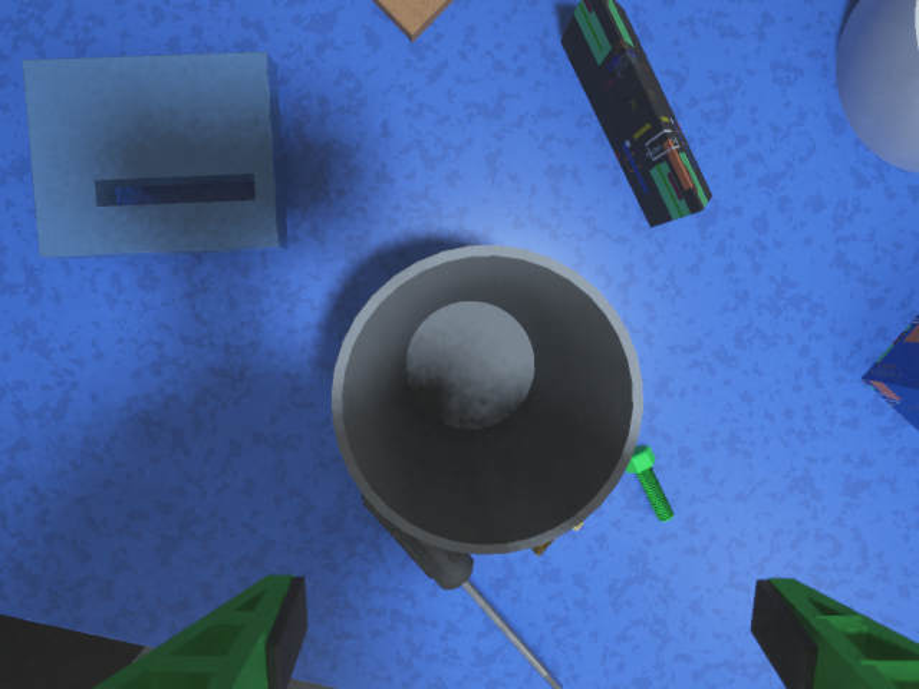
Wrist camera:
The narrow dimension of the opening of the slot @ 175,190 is 1 cm.
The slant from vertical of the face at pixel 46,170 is 90 degrees.
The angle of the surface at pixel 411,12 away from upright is 90 degrees.
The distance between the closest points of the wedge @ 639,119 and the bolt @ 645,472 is 10 cm.
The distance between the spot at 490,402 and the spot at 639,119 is 13 cm.
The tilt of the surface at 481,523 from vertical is 7 degrees.
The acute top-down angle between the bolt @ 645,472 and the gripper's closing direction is 63 degrees.
